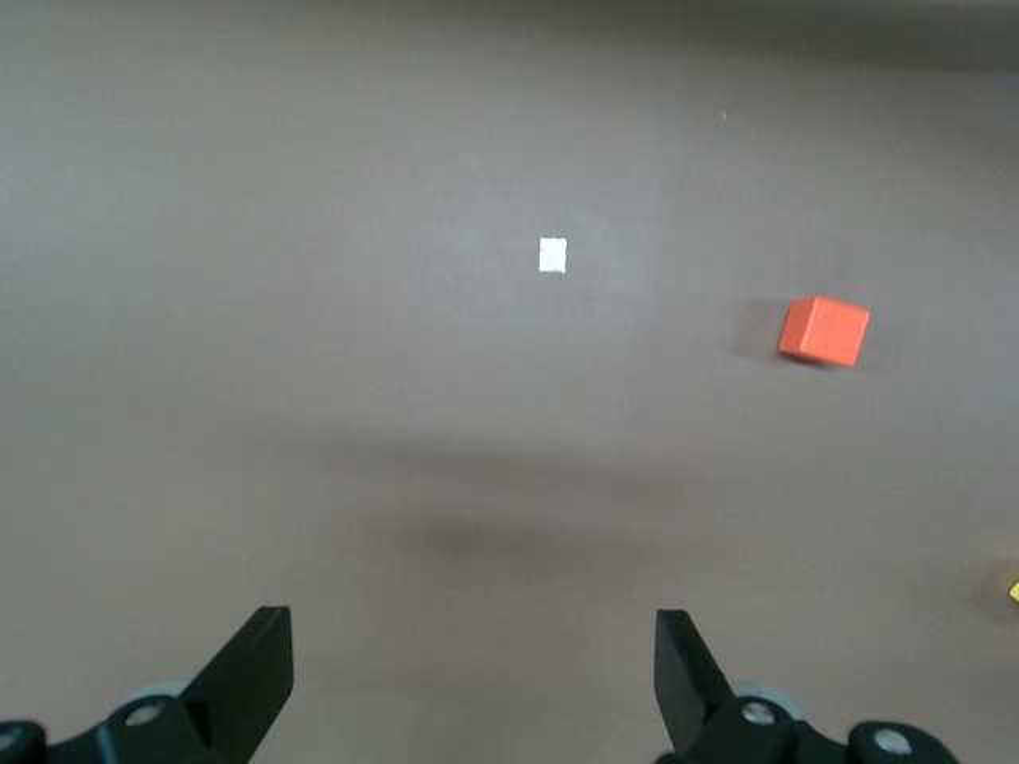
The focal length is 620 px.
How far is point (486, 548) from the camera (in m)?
0.592
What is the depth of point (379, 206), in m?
0.554
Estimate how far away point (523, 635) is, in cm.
60.2
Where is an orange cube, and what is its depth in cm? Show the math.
Location: (825, 327)
Endpoints: (815, 360), (833, 299)
Span in the image = sqrt((833 - 815)^2 + (360 - 299)^2) = 64 px
True span ≈ 5.3 cm
Depth = focal length * true span / span in the image = 620 * 5.3 / 64 = 51.3 cm
